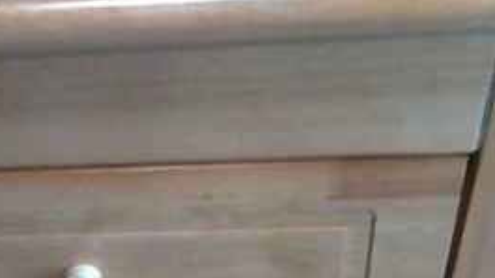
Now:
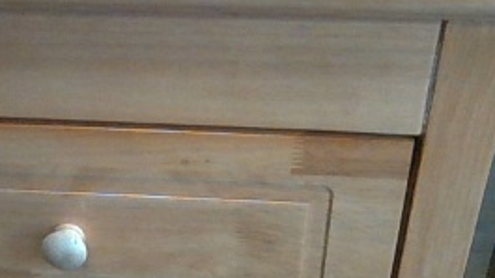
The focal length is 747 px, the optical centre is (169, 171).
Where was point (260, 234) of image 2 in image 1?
[295, 259]
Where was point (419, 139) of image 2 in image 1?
[474, 155]
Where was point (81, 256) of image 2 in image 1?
out of view
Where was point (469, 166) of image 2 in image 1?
out of view
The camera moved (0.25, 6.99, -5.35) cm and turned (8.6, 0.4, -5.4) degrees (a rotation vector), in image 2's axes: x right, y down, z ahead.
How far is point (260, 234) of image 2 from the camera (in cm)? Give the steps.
In image 1: (295, 259)
Lens distortion: small
With the camera's turn undone = (295, 259) rotated by (-8.6, -0.4, 5.4) degrees = (279, 387)
Disparity in y = 387 - 234 = 153 px
Pixels from centre = 387 - 171 = 216 px
Depth = (focal length * move down - pixels from centre * move ahead) / disparity = (747 * 6.99 - 216 * (-5.35)) / 153 = (5221.53 - (-1155.6)) / 153 = 6377.13 / 153 = 41.7 cm
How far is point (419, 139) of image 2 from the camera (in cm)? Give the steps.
In image 1: (474, 155)
Lens distortion: small
With the camera's turn undone = (474, 155) rotated by (-8.6, -0.4, 5.4) degrees = (466, 296)
Disparity in y = 296 - 139 = 157 px
Pixels from centre = 296 - 171 = 125 px
Depth = (focal length * move down - pixels from centre * move ahead) / disparity = (747 * 6.99 - 125 * (-5.35)) / 157 = (5221.53 - (-668.75)) / 157 = 5890.28 / 157 = 37.5 cm
